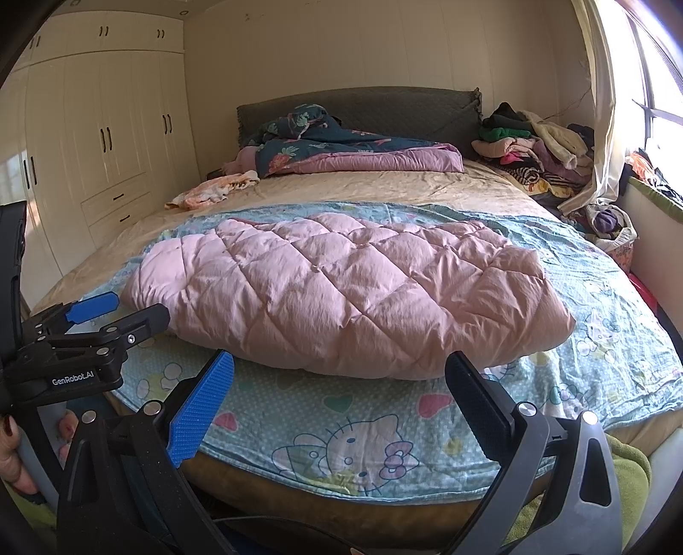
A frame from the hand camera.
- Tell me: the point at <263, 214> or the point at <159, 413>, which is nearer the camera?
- The point at <159, 413>.
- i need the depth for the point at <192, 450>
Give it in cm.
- 6.8 cm.
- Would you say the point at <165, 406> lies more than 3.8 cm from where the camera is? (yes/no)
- Yes.
